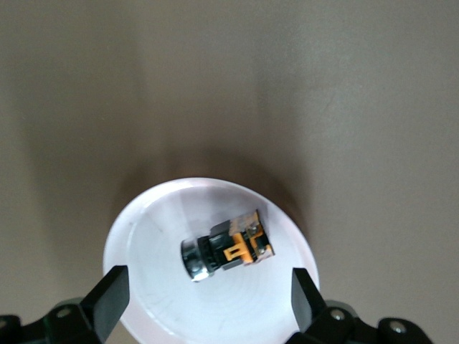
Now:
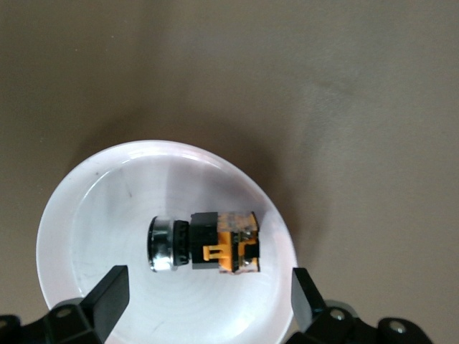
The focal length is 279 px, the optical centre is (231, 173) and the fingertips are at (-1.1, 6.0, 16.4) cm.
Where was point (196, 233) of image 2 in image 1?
[215, 242]
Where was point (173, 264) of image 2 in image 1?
[208, 271]
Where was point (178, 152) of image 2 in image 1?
[183, 185]
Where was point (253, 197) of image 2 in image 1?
[252, 198]
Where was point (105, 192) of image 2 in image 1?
[142, 235]
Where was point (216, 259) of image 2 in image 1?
[238, 257]
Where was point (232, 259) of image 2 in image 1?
[249, 252]
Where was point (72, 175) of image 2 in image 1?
[113, 231]
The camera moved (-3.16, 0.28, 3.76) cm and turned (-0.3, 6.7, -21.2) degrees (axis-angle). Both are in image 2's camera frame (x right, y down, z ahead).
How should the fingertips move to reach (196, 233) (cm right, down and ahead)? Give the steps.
Same point in image 1: (215, 242)
Lens distortion: small
Corrected for the turn = (215, 242) rotated by (0.3, -6.7, 21.2) degrees = (158, 225)
Disparity in x = 158 − 196 = -38 px
Pixels from centre = 158 − 231 = -73 px
Depth = (focal length × move right − pixels from centre × move ahead) / disparity = (279 × (-3.16) − (-73) × 3.76) / (-38) = (-881.64 − (-274.48)) / (-38) = -607.16 / (-38) = 16.0 cm
Right of the camera = (x − centre x) × depth / focal length = (196 − 231) × 16.0 / 279 = -2.0 cm
Down from the camera = (y − centre y) × depth / focal length = (233 − 173) × 16.0 / 279 = 3.4 cm
From the fingertips = (right, down, depth) − fingertips = (-2.0, 3.4, 16.0) − (-1.1, 6.0, 16.4) = (-0.9, -2.6, -0.4) cm
Is that point where the fingertips would close? no
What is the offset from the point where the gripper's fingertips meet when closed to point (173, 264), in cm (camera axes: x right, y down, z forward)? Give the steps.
Same point in image 1: (208, 271)
Lens distortion: small
Corrected for the turn = (208, 271) rotated by (0.3, -6.7, 21.2) degrees = (141, 250)
Disparity in x = 141 − 173 = -32 px
Pixels from centre = 141 − 231 = -90 px
Depth = (focal length × move right − pixels from centre × move ahead) / disparity = (279 × (-3.16) − (-90) × 3.76) / (-32) = (-881.64 − (-338.4)) / (-32) = -543.24 / (-32) = 17.0 cm
Right of the camera = (x − centre x) × depth / focal length = (173 − 231) × 17.0 / 279 = -3.5 cm
Down from the camera = (y − centre y) × depth / focal length = (264 − 173) × 17.0 / 279 = 5.5 cm
From the fingertips = (right, down, depth) − fingertips = (-3.5, 5.5, 17.0) − (-1.1, 6.0, 16.4) = (-2.4, -0.5, 0.6) cm
Is that point where the fingertips would close? maybe
